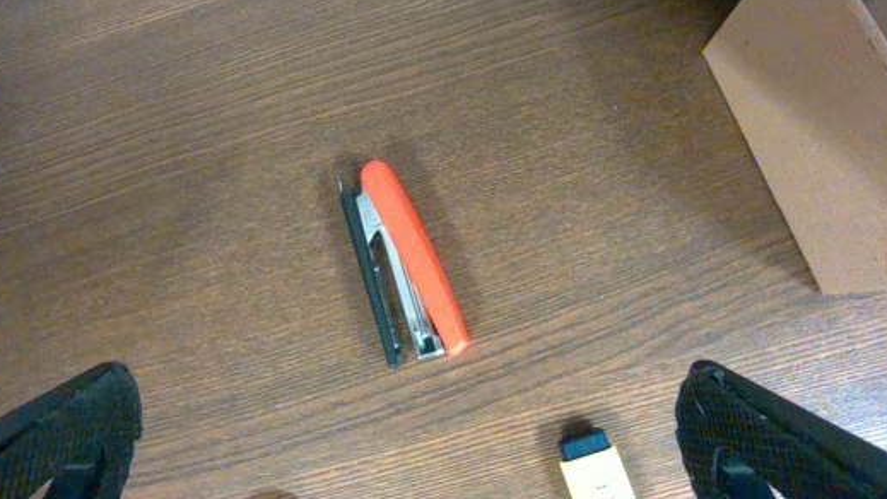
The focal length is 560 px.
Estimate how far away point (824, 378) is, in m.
0.251
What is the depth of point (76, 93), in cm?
34.9
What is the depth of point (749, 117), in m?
0.268
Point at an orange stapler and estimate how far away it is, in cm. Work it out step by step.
Location: (387, 231)
Edges: (372, 161), (430, 356)
Size in the image = √((430 - 372)² + (356 - 161)²) = 203 px
Actual size ≈ 10.0 cm
Distance = focal length × actual size / size in the image = 560 × 10.0 / 203 = 27.6 cm
